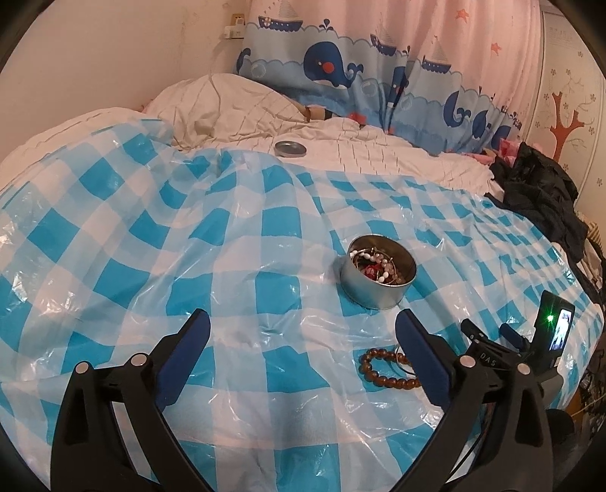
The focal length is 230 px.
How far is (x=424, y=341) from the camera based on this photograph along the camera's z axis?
0.079 meters

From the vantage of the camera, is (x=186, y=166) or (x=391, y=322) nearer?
(x=391, y=322)

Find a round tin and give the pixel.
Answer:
[376, 277]

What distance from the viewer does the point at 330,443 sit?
0.143 m

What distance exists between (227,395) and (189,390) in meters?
0.034

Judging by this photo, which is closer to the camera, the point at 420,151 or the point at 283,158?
the point at 283,158

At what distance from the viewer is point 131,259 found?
0.232m

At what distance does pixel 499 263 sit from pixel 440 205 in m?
0.233

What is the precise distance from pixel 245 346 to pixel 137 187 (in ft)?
0.905

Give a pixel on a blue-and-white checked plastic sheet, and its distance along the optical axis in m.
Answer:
(265,296), 0.262 m

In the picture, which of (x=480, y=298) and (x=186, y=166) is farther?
(x=186, y=166)

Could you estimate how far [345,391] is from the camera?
0.628 ft

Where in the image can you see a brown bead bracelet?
[382,368]

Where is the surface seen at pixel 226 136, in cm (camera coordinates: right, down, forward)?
(-25.3, -37.9, 70.5)

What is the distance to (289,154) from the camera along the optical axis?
2.160ft

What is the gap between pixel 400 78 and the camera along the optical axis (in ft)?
2.654

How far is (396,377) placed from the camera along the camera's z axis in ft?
0.699

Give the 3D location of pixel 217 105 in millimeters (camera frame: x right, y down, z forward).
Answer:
(-290, -495, 673)

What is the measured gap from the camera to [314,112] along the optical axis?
3.039 ft

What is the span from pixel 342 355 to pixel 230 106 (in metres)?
0.874
